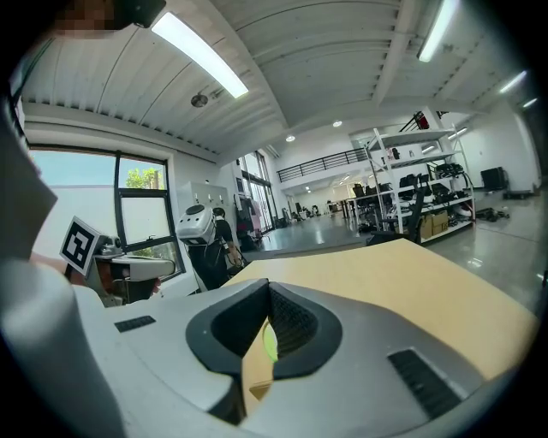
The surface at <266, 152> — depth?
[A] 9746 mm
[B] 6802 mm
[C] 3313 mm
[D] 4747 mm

[D] 4747 mm

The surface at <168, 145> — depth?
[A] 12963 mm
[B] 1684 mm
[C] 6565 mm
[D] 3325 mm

[B] 1684 mm

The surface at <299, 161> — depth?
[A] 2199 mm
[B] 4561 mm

[B] 4561 mm

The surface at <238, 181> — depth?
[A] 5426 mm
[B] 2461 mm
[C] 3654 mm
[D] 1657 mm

[C] 3654 mm

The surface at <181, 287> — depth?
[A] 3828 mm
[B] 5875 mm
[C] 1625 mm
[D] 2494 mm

[C] 1625 mm

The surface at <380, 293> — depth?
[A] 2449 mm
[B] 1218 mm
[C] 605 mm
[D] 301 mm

[D] 301 mm

